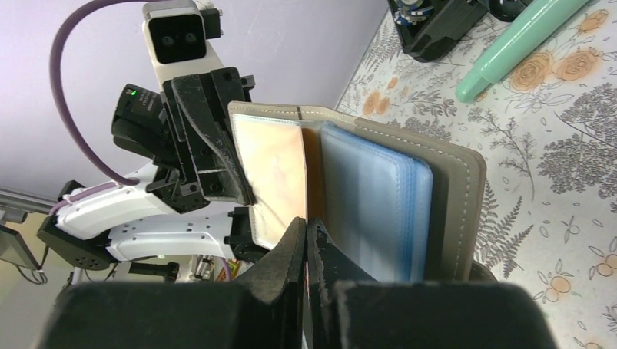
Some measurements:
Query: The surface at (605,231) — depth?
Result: 22.5cm
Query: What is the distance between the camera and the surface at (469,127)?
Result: 36.3cm
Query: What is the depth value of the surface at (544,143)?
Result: 28.3cm
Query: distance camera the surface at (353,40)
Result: 72.8cm
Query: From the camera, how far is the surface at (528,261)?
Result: 26.3cm
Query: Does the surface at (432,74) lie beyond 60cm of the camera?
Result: No
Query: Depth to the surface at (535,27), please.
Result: 30.0cm
